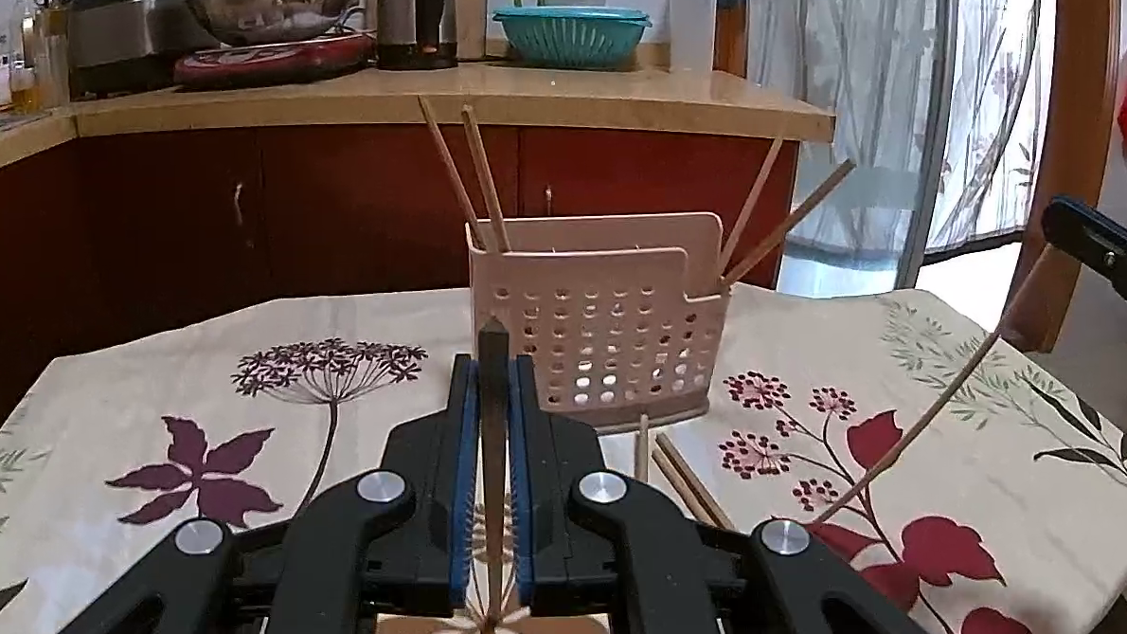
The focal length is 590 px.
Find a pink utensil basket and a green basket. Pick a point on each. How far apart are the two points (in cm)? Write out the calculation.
Pink utensil basket: at (613, 304), depth ≈ 37.0 cm
Green basket: at (544, 35), depth ≈ 97.9 cm
Gap across the image ≈ 38.7 cm
Depth gap = 97.9 − 37.0 = 60.9 cm
Straight-line distance = √(gap across the image² + depth gap²) = √(38.7² + 60.9²) = 72.2 cm
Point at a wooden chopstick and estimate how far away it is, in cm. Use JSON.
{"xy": [471, 231], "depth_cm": 39.2}
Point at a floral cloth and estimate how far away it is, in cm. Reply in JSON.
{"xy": [139, 428], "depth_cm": 38.3}
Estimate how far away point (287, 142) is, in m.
0.75
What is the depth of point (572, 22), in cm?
94.1
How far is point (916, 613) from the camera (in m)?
0.21
